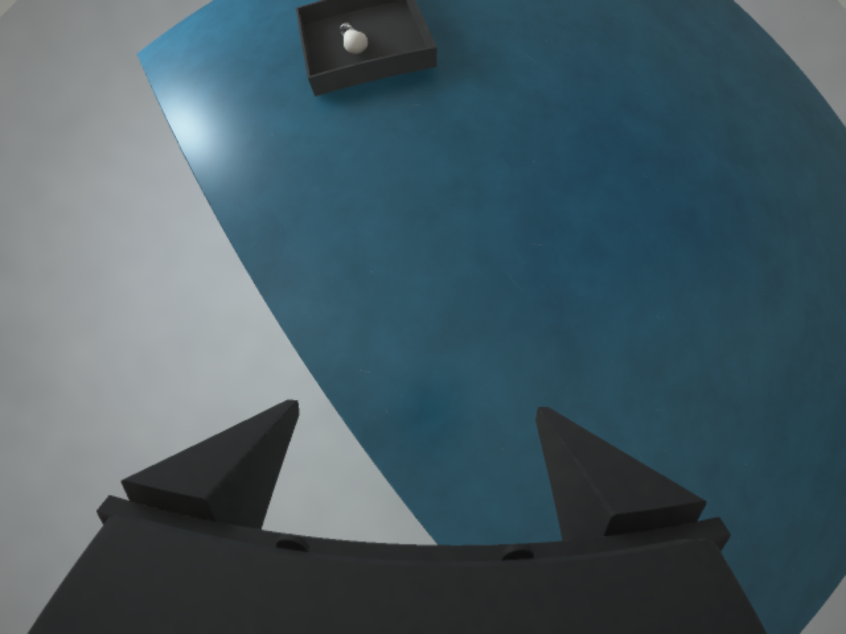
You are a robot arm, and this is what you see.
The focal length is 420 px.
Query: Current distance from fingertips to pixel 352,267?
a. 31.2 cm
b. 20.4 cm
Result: a
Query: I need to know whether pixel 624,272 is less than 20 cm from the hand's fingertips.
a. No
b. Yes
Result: a
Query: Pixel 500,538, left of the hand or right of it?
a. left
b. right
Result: b
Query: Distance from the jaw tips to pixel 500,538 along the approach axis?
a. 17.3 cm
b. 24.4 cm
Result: a
